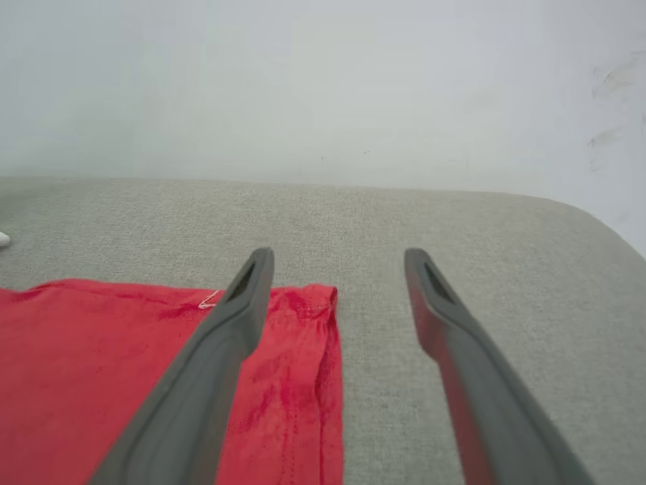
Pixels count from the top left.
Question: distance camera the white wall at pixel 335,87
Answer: ~46.3 centimeters

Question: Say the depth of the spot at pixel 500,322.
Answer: ~22.0 centimeters

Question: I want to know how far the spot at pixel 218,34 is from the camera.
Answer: ~43.4 centimeters

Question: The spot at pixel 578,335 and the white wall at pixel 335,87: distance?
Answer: ~40.8 centimeters

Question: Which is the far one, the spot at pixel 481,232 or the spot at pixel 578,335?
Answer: the spot at pixel 481,232

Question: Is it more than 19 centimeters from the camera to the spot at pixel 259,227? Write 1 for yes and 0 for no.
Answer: 1

